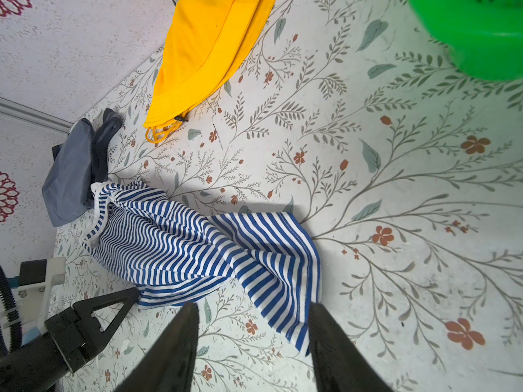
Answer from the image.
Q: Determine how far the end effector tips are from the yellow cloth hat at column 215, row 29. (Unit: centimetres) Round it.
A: 37 centimetres
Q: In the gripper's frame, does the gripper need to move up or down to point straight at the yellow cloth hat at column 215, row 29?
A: up
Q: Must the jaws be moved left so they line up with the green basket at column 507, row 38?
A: nope
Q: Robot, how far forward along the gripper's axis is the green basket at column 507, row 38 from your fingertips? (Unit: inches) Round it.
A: 2 inches
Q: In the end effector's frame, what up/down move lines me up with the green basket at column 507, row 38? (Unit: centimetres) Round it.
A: 10 centimetres up
